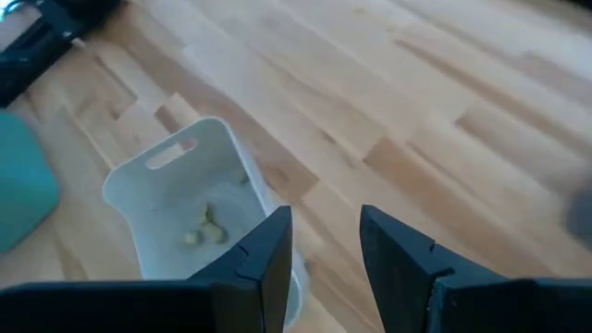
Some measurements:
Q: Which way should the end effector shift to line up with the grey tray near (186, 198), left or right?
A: left
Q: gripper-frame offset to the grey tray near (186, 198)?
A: left: 14.5 cm, down: 10.2 cm, forward: 21.8 cm
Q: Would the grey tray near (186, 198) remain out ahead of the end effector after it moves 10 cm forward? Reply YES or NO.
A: YES
